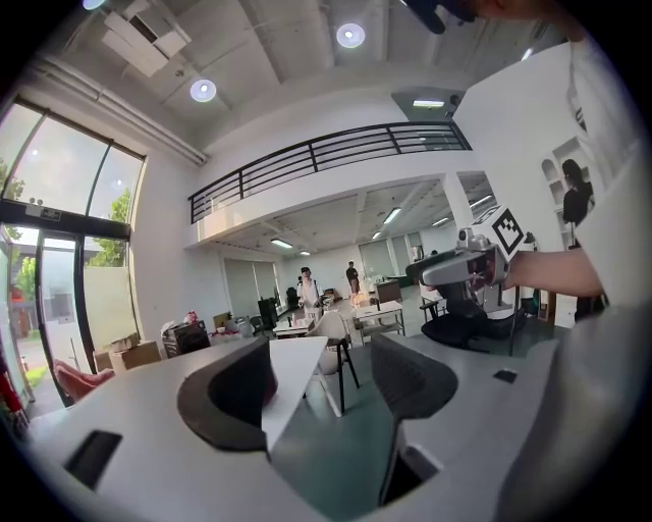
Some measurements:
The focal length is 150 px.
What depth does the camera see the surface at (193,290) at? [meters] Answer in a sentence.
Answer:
The surface at (193,290) lies at roughly 2.852 m from the camera.
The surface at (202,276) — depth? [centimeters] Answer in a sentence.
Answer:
The surface at (202,276) lies at roughly 319.3 cm from the camera.
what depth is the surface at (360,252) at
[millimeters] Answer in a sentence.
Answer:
Seen from the camera, the surface at (360,252) lies at a depth of 5456 mm.
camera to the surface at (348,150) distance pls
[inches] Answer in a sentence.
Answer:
The depth of the surface at (348,150) is 96.6 in.
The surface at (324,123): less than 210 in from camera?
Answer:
yes
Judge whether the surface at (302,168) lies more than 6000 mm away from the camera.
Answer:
no
